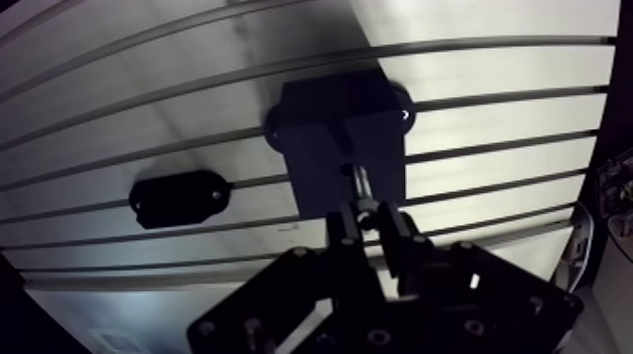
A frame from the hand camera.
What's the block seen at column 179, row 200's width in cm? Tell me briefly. 4.5 cm or so.
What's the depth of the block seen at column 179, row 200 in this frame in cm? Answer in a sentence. The block seen at column 179, row 200 sits about 31.1 cm away.
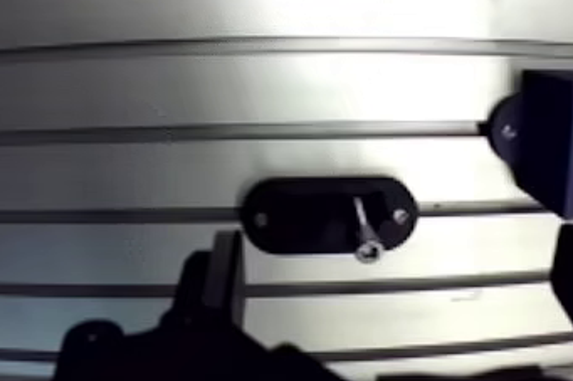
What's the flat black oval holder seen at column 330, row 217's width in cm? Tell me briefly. 4.5 cm or so.
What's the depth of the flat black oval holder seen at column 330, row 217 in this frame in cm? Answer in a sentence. The flat black oval holder seen at column 330, row 217 sits about 36.8 cm away.
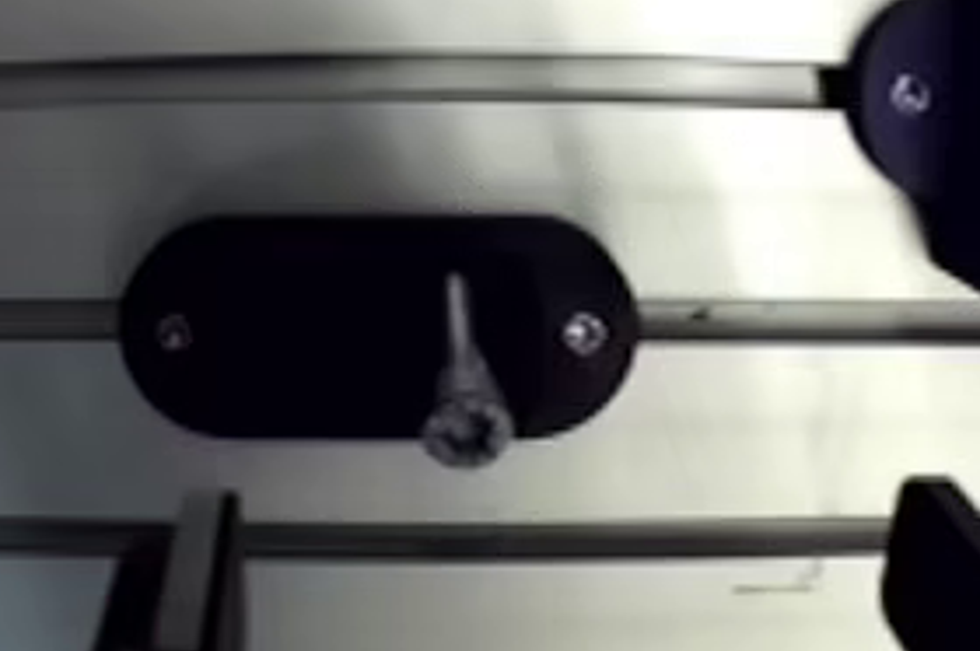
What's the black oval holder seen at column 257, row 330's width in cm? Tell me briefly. 4.4 cm or so.
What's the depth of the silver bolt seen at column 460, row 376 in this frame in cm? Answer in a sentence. The silver bolt seen at column 460, row 376 sits about 23.3 cm away.
